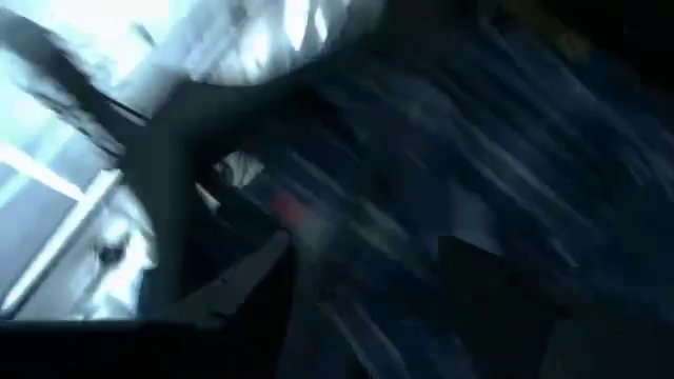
Estimate the camera's range to the point at (229,286).
[1] 18.8 centimetres
[2] 7.0 centimetres
[3] 11.4 centimetres
[4] 30.8 centimetres
Answer: 2
From the camera's point of view, is the point at (531,347) more than 11 centimetres away?
[1] No
[2] Yes
Answer: 1
How far from the point at (493,353) is the point at (514,336) in centimeters?
Answer: 1.1 centimetres
Please report the distance between the lens and the point at (474,335).
[1] 13.7 centimetres
[2] 8.4 centimetres
[3] 22.3 centimetres
Answer: 2
How far does the camera sit from the point at (524,328)?
[1] 6.4 centimetres
[2] 3.8 centimetres
[3] 10.5 centimetres
Answer: 1
What is the depth value of the point at (514,336)?
[1] 11.8 centimetres
[2] 3.8 centimetres
[3] 6.7 centimetres
Answer: 3
Compute the norm of the vector from the point at (531,347) to the point at (474,335).
[1] 2.4 centimetres
[2] 4.7 centimetres
Answer: 1
